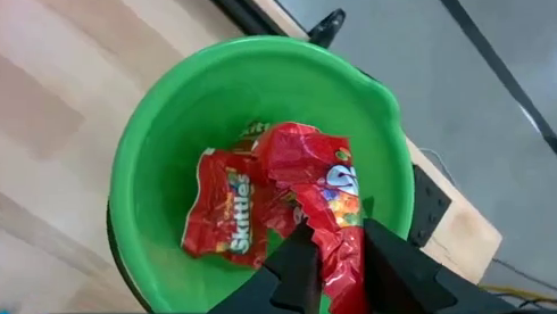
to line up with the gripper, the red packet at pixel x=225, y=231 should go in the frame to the right.
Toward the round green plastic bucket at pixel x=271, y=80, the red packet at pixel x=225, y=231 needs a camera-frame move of 0.034 m right, 0.099 m up and 0.025 m back.
